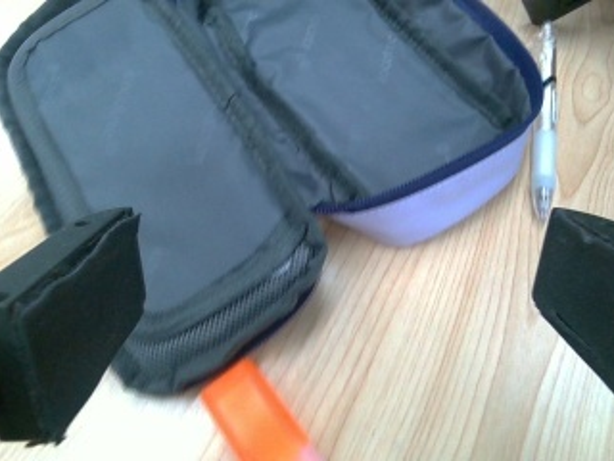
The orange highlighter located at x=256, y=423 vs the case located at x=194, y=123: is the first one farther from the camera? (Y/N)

N.

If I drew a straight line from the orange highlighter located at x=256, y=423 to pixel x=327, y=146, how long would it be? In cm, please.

13.4 centimetres.

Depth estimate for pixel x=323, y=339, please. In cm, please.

18.1 centimetres.

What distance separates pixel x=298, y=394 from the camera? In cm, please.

17.1 centimetres.

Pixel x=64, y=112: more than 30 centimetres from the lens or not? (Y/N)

N.

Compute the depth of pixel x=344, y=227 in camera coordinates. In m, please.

0.205 metres.

